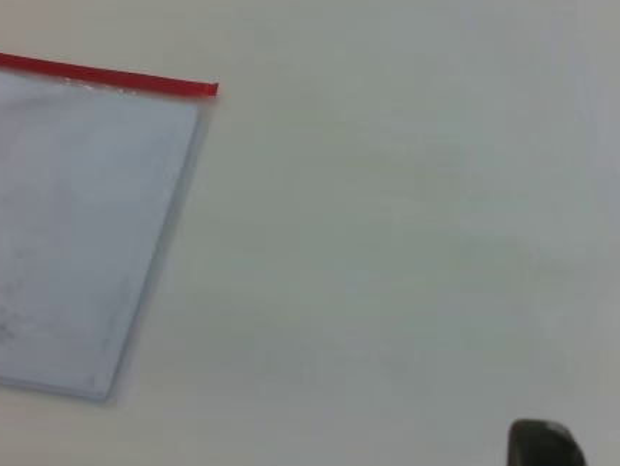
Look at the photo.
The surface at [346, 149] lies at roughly 23.0 inches from the camera.
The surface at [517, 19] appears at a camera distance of 25.7 inches.
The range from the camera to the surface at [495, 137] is 23.3 inches.
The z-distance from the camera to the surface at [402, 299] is 20.6 inches.
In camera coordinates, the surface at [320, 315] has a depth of 20.3 inches.
